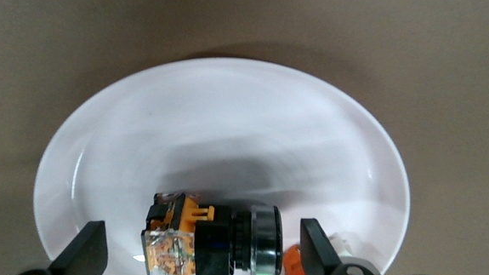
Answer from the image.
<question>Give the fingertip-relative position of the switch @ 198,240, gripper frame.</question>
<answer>left: 2 millimeters, down: 5 millimeters, back: 6 millimeters</answer>
